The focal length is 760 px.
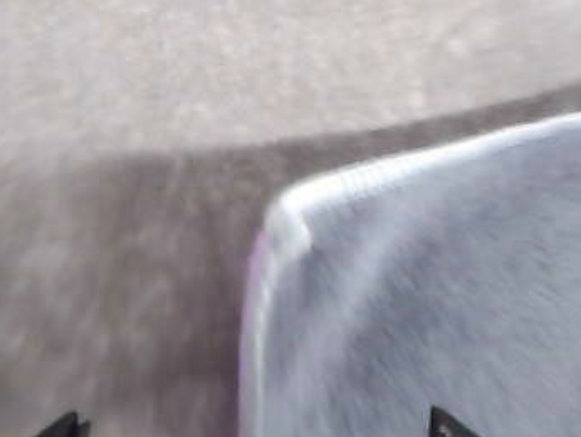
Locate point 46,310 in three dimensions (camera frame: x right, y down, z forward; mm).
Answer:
(-47, 18, 145)

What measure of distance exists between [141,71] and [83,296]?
5.0 cm

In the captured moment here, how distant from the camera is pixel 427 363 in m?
0.189

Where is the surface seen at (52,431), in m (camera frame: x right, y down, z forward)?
(-0.036, 0.032, 0.113)

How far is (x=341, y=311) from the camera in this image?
17.9cm

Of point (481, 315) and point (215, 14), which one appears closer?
point (215, 14)

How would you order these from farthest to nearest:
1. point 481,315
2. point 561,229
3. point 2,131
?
point 561,229 → point 481,315 → point 2,131

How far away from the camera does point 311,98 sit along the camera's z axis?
0.186 meters

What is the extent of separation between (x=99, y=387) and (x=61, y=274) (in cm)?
2.3

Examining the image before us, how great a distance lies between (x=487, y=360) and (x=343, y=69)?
0.273ft

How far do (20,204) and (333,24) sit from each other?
91 millimetres

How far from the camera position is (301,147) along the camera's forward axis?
182 millimetres

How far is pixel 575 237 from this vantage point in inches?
8.82

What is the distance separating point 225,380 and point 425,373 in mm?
54

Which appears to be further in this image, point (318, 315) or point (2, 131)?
point (318, 315)

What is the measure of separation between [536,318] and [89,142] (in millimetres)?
129

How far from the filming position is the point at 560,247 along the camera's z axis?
220mm

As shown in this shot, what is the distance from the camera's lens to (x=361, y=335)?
7.11 inches

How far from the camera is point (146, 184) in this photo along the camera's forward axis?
16.0cm

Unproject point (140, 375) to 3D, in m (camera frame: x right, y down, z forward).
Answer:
(-0.030, 0.032, 0.152)

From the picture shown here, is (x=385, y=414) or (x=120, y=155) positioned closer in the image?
(x=120, y=155)

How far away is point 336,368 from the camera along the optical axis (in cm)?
17.5

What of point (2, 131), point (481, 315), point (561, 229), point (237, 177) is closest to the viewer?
point (2, 131)
